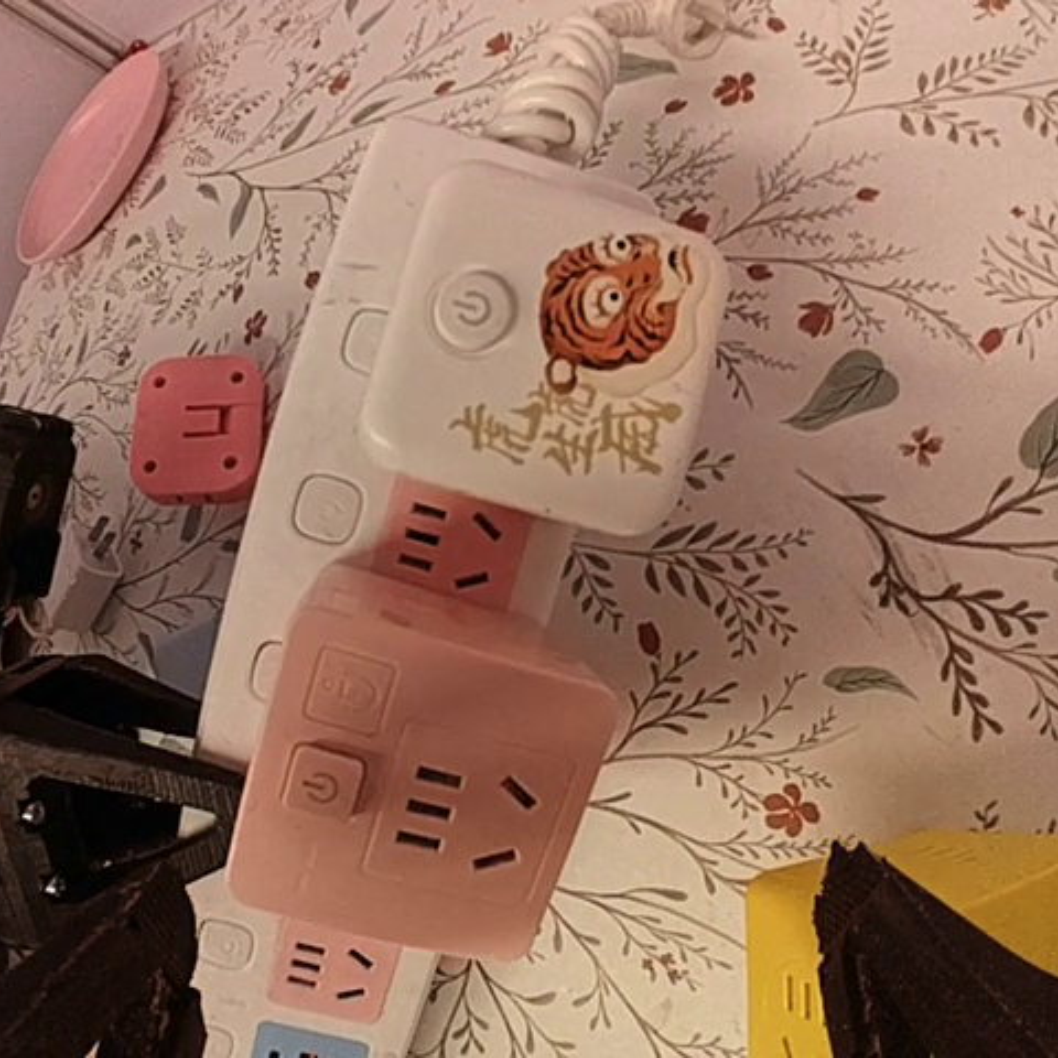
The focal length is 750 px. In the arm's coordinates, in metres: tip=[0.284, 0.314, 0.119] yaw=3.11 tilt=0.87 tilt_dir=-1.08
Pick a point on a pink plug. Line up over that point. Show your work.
Pink plug: pixel (428, 772)
Going straight down, the gripper lands at: (723, 815)
Error right in the picture ~ -0.022 m
Error up in the picture ~ 0.018 m
Picture right, in the arm's axes = (cos(yaw), sin(yaw)) = (cos(3.11), sin(3.11)) = (-1.000, 0.032)
Picture up, in the arm's axes = (-sin(yaw), cos(yaw)) = (-0.032, -1.000)
Move = error right * picture right + error up * picture up = -0.022 * (-1.000, 0.032) + 0.018 * (-0.032, -1.000) = (0.021, -0.019) m
New position = tip + move = (0.284, 0.314) + (0.021, -0.019) = (0.305, 0.295) m
Length of the move = sqrt(0.021**2 + (-0.019)**2) = 0.028 m
Lined up already (within 0.02 m)? 0.028 >= 0.02, so no
